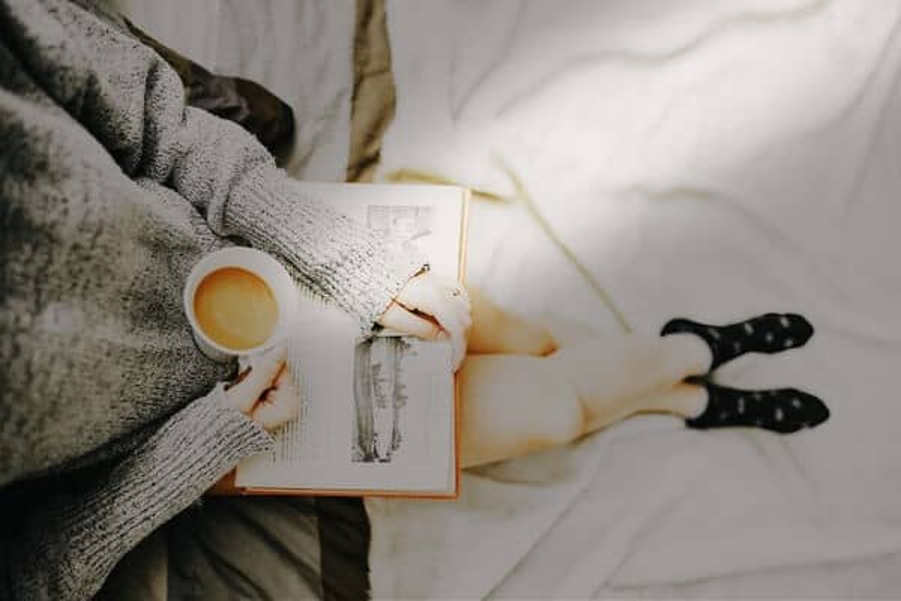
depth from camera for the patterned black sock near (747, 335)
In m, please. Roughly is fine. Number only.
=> 1.5
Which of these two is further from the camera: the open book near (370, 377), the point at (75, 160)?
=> open book near (370, 377)
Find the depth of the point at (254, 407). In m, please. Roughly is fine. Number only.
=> 1.3
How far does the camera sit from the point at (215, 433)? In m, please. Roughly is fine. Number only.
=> 1.3
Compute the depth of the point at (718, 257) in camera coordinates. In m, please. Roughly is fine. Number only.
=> 1.6
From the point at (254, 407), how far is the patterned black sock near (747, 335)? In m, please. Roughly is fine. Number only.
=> 0.6
